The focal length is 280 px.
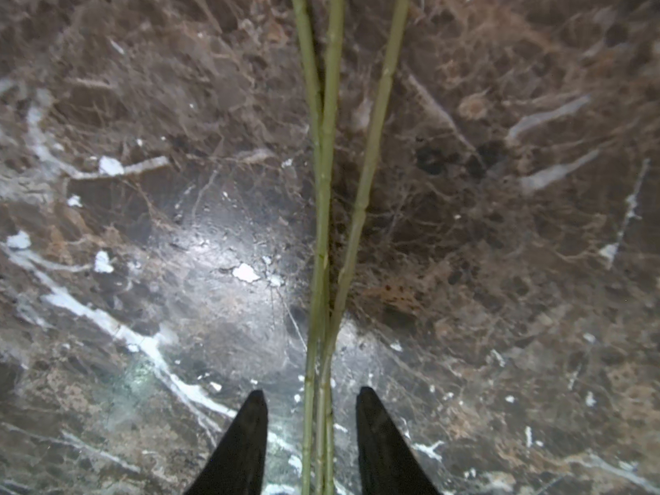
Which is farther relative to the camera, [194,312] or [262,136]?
[194,312]

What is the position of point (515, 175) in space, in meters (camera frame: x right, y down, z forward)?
(0.060, -0.022, 0.096)

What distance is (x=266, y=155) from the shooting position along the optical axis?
9.7 centimetres

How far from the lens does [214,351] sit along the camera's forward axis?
12.2cm

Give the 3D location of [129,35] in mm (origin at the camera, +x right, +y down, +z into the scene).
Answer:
(-68, -66, 88)

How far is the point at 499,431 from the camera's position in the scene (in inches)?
4.95

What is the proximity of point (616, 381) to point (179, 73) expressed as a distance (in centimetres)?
19.4

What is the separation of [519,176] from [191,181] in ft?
0.38

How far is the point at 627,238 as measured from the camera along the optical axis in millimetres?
100

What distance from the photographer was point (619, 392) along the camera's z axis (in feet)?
0.38

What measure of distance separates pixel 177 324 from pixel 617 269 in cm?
17.0

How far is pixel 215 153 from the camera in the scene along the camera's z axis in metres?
0.10

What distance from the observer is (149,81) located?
92mm

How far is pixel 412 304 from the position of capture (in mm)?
111

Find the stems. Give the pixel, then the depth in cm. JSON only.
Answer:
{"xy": [324, 171], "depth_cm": 9.7}

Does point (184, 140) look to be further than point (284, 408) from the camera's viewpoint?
No

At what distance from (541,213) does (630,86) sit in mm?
39
